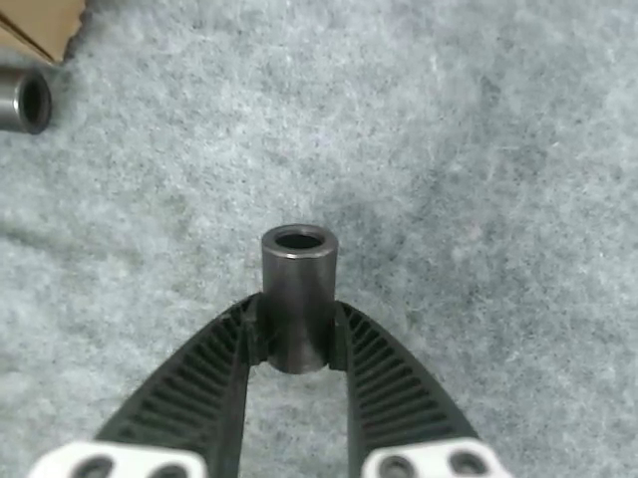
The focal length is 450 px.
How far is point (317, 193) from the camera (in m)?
0.15
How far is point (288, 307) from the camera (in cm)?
11.5
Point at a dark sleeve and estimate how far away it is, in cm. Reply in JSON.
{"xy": [298, 274], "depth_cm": 11.1}
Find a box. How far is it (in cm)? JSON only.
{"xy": [40, 19], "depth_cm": 11.8}
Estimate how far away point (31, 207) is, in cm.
13.7
